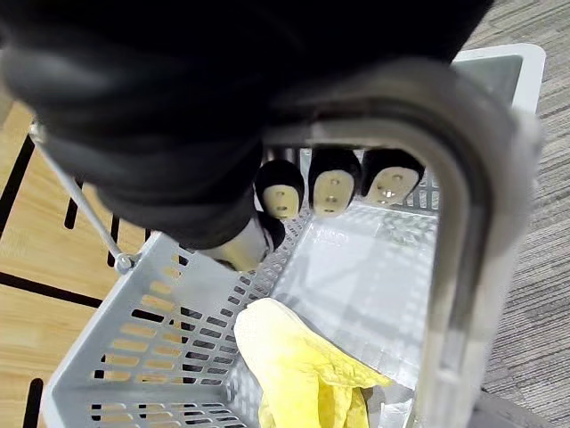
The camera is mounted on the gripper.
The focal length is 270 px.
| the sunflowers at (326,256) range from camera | sunflowers not found |
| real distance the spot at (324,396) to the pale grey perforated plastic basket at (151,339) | 0.173 meters |
